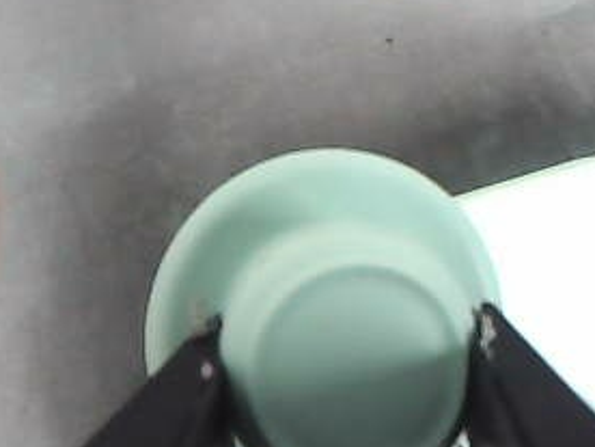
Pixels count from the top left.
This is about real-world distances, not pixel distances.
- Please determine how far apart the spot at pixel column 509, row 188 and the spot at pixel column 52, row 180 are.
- That's roughly 198 mm.
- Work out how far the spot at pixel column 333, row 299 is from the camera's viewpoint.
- It's 104 mm away.
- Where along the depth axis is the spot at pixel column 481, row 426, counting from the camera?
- I'd say 93 mm.
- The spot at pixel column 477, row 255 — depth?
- It's roughly 117 mm from the lens.
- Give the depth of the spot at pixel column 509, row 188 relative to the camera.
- Depth: 355 mm.
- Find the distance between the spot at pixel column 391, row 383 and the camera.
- Maybe 104 mm.
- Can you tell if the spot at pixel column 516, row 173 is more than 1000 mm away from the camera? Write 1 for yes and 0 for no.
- 0
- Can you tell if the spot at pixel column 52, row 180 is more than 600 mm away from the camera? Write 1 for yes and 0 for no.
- 0
